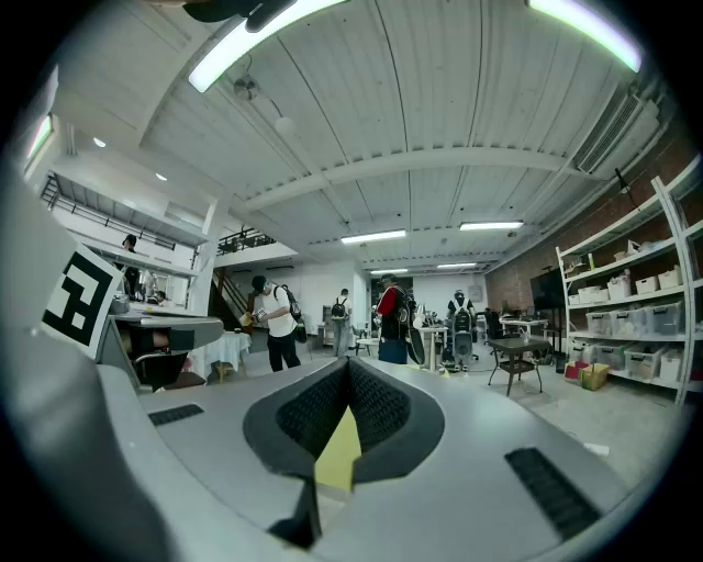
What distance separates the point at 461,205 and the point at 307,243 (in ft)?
11.76

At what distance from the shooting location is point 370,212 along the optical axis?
2.88 meters

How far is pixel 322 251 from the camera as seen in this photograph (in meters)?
4.67

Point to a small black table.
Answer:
[511,352]

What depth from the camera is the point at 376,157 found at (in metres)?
1.72

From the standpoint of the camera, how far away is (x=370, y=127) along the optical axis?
4.427ft

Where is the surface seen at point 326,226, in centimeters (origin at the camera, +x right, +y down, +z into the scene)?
(-53.5, -108.6, 341.0)

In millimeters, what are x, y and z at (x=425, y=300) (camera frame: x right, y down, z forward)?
(2454, 748, 5253)

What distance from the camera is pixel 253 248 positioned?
4946 mm

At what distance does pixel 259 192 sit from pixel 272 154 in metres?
0.83

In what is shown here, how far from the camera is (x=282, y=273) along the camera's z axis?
18.261 ft

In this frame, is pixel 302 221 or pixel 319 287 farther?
pixel 319 287

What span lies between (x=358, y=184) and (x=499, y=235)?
366.8 centimetres

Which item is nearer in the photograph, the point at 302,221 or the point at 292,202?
the point at 292,202

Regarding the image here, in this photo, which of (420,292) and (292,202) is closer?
(292,202)

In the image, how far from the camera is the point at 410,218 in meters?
3.01

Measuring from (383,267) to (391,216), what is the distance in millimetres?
2725

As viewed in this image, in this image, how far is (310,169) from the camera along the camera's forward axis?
190.9cm
